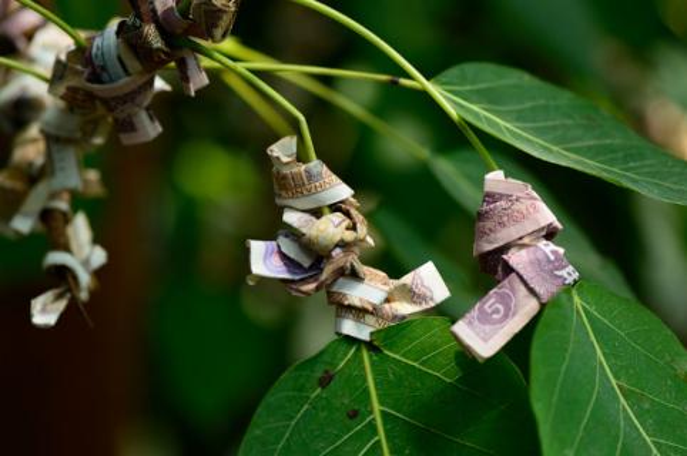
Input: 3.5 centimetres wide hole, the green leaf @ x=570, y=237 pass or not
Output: No.
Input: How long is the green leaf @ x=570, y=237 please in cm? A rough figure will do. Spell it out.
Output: Eleven centimetres.
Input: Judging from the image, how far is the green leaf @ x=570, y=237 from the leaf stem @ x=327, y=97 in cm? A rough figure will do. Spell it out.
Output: Thirteen centimetres.
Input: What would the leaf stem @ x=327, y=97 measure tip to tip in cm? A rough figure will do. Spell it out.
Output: Eleven centimetres.
